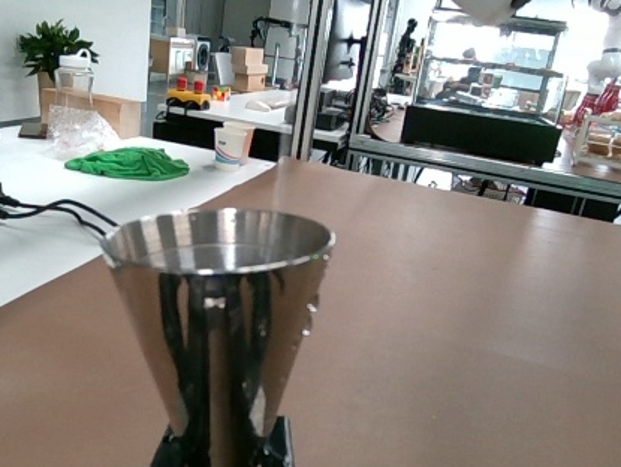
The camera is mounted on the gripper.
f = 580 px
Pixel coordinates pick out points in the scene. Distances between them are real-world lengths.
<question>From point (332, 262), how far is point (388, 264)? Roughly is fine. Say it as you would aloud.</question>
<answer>nine centimetres</answer>
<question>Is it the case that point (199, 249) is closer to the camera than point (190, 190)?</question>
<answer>yes</answer>
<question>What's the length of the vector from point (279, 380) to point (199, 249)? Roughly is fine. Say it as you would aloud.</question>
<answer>four centimetres</answer>
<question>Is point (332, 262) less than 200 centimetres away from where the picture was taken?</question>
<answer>yes</answer>
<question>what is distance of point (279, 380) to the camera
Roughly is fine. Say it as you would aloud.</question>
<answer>eleven centimetres</answer>
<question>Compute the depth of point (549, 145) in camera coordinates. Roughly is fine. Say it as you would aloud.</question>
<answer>one hundred eighty-nine centimetres</answer>
